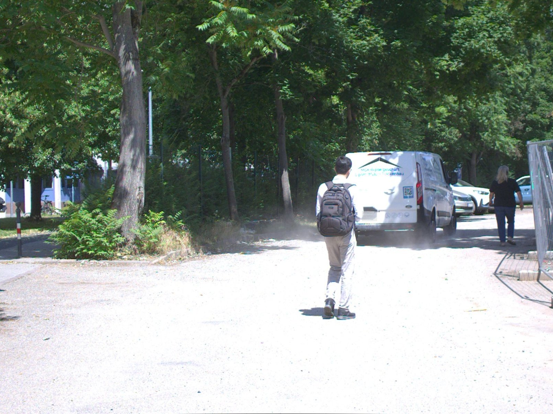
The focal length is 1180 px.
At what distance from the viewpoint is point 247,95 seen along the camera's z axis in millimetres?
32644

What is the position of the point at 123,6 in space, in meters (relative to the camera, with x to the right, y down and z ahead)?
(-2.71, -3.55, 20.99)

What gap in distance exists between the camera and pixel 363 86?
33.3 meters

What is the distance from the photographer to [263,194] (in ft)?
103

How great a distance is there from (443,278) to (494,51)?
1694 centimetres

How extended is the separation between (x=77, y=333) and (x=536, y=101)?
4756 cm

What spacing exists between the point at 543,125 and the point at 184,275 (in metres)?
51.8

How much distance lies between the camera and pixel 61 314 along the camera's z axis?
13.6 meters

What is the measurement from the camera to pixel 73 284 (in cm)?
1746

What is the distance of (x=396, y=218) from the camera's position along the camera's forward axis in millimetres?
24462

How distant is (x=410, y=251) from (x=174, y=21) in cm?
683

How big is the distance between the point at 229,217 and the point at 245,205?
1.67 ft

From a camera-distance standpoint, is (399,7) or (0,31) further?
(399,7)

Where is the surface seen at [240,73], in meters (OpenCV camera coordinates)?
(-0.90, -3.28, 29.32)

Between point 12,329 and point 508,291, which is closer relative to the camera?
point 12,329

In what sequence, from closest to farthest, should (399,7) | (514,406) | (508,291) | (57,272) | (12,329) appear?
1. (514,406)
2. (12,329)
3. (508,291)
4. (57,272)
5. (399,7)

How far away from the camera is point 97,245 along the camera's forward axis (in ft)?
68.5

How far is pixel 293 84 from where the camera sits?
30.4m

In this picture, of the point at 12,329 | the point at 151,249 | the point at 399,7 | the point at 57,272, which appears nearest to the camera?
the point at 12,329

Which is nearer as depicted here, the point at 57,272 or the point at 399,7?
the point at 57,272

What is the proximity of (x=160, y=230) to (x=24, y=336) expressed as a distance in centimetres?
982

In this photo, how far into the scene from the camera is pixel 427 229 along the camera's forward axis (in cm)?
2419

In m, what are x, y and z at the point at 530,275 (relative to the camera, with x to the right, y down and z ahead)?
(3.72, 1.00, 17.38)
